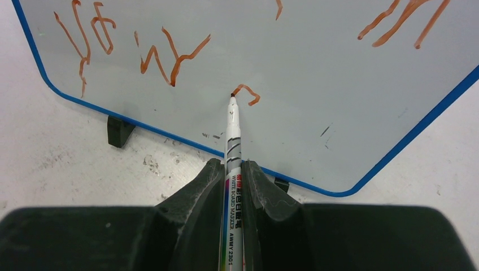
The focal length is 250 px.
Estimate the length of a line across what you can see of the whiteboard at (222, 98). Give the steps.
Real size ≈ 29.5 cm
Endpoints: (65, 98), (457, 98)
Size in pixels = 457 - 65 = 392 px
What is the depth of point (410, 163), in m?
0.269
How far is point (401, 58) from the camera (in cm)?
13.6
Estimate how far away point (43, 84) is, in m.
0.252
